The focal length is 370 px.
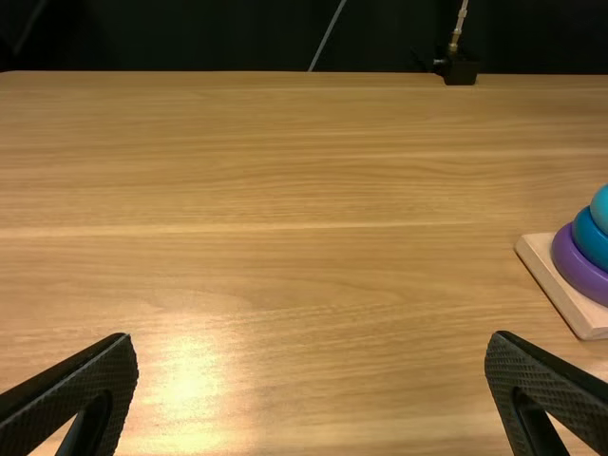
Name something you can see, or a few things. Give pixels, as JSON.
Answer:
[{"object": "light blue ring", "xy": [602, 211]}, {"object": "purple ring", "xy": [579, 269]}, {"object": "dark blue ring", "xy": [591, 239]}]

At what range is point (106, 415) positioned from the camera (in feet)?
0.227

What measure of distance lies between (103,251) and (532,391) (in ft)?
0.970

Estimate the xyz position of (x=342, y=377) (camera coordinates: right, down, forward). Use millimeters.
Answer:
(21, 89, 217)

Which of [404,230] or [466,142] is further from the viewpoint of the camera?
[466,142]

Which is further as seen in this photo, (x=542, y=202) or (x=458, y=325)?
(x=542, y=202)

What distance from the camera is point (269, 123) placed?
17.59 inches

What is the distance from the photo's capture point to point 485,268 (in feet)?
0.931

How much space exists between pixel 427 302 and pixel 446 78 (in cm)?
41.9

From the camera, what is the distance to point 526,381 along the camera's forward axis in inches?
2.65

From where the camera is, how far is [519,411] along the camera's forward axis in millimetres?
69

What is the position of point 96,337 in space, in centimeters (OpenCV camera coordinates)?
(-13.2, 7.0, 23.1)

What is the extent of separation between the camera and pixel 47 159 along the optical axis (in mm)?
376

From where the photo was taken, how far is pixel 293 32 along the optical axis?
571 millimetres

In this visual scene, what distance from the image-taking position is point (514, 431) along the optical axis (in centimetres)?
7.1

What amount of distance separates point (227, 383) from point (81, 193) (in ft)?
0.777

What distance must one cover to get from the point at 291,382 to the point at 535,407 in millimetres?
166

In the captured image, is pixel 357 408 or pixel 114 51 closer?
pixel 357 408
